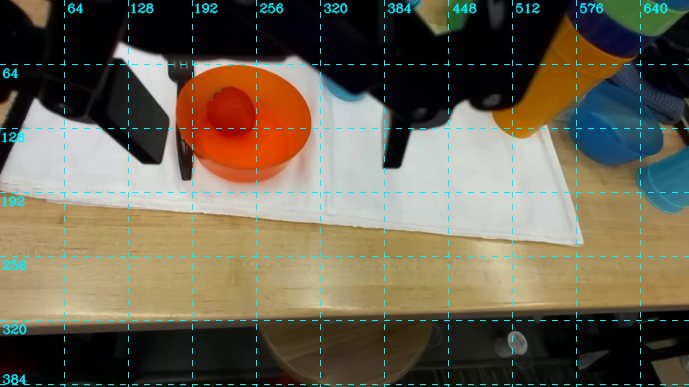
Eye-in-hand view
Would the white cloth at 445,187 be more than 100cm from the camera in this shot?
no
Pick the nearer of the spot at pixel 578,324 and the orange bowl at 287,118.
the orange bowl at 287,118
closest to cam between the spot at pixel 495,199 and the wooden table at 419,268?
the wooden table at 419,268
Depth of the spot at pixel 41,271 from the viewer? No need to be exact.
30cm
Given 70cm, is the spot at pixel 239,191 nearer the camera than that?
yes
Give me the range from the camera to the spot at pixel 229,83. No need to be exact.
39cm
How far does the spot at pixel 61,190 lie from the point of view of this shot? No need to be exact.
34cm
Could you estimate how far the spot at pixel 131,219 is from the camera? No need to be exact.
34cm
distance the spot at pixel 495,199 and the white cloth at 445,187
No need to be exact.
6cm
